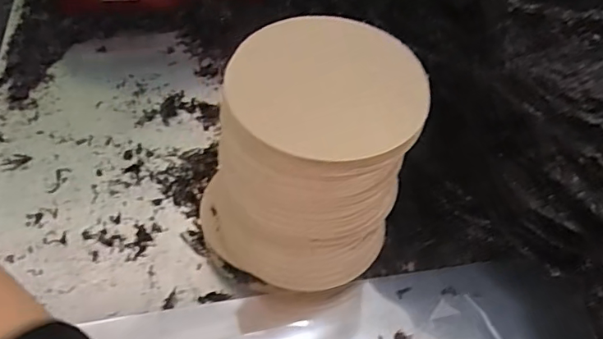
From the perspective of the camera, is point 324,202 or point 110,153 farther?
point 110,153

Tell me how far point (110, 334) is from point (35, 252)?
0.369 feet

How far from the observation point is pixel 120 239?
0.481m

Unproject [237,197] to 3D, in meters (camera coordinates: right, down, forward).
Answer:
(-0.052, 0.022, 0.429)

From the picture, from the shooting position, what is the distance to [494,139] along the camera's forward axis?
44.9 centimetres

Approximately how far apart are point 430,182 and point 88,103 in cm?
38.1

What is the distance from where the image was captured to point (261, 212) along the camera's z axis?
0.402 m

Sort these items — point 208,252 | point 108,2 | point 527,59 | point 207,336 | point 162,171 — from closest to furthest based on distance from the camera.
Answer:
1. point 527,59
2. point 207,336
3. point 208,252
4. point 162,171
5. point 108,2

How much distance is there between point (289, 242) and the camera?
1.319 ft

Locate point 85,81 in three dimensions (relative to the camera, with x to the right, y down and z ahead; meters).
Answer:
(-0.251, -0.103, 0.615)

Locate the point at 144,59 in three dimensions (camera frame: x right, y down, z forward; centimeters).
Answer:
(-19.5, -13.7, 65.4)

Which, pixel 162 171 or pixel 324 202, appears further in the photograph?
pixel 162 171

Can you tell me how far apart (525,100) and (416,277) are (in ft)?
0.600

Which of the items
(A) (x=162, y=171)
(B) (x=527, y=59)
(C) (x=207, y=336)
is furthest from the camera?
(A) (x=162, y=171)

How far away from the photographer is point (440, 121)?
509 mm

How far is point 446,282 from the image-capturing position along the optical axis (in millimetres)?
466

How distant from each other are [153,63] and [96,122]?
4.60 inches

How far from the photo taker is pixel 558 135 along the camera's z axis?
383 mm

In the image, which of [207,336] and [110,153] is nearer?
[207,336]

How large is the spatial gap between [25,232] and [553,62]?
17.90 inches

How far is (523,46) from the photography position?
35.7cm

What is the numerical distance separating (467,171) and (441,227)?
2.27 inches

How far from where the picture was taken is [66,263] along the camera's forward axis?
463 mm
